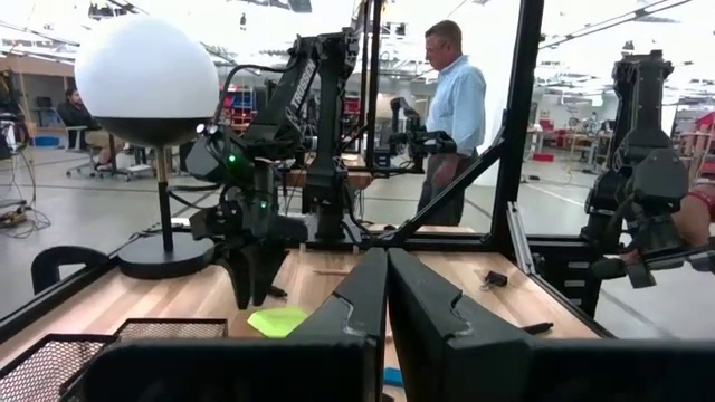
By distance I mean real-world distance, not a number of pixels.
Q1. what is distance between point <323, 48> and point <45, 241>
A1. Around 134.5 inches.

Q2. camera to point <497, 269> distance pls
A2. Around 27.0 inches.

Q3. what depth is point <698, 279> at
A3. Around 111.1 inches.

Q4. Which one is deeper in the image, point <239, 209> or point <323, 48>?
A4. Point <323, 48>.

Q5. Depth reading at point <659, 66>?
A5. Around 24.8 inches.

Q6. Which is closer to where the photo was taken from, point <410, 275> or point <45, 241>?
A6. Point <410, 275>.

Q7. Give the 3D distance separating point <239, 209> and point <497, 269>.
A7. Around 19.2 inches.

